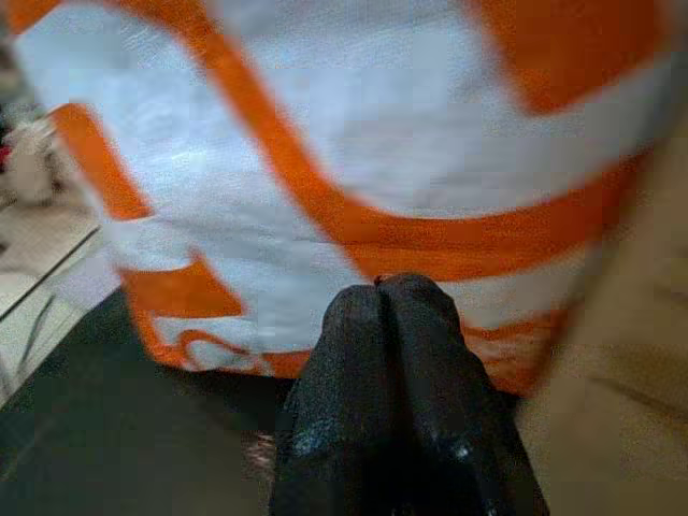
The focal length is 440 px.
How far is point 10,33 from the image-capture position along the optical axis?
17.9cm

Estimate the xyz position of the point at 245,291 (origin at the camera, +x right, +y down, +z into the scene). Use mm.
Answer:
(-47, 19, 205)

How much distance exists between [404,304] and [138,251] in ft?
0.578

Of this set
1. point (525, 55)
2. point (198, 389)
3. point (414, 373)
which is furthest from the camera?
point (198, 389)

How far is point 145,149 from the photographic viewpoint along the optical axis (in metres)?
0.172

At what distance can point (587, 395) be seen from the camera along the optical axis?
0.517ft

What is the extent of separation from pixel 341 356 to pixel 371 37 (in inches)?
3.67

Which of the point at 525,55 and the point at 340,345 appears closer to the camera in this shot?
the point at 340,345

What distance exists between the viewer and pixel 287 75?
13.3cm

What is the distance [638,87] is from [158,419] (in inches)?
11.38

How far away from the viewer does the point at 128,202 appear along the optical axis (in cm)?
19.4

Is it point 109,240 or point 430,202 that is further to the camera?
point 109,240

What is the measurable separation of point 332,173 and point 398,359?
0.309ft

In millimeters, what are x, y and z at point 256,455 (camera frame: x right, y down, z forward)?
(-51, 118, 247)

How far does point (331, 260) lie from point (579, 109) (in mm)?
102

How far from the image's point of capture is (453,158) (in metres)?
0.136

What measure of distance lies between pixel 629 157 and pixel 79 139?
0.696ft

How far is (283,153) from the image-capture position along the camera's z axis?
0.151m

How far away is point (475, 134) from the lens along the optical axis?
0.130m

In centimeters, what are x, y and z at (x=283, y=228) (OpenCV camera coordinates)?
(-2.4, -0.9, 17.3)

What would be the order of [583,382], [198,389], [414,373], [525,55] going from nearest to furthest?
[414,373] < [525,55] < [583,382] < [198,389]

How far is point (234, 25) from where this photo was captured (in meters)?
0.129

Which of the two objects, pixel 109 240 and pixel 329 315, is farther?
pixel 109 240
